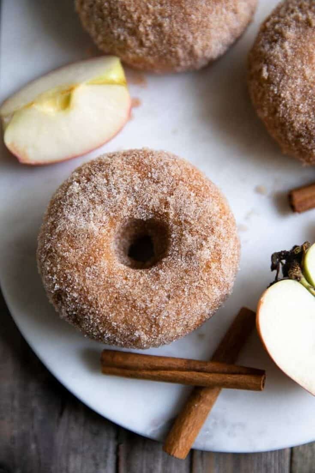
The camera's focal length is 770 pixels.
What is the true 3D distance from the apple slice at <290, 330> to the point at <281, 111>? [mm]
97
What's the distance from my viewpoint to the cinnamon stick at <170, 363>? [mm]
341
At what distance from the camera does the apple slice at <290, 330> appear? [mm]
324
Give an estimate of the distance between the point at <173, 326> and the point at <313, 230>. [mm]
85
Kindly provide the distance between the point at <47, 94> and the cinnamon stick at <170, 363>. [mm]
133
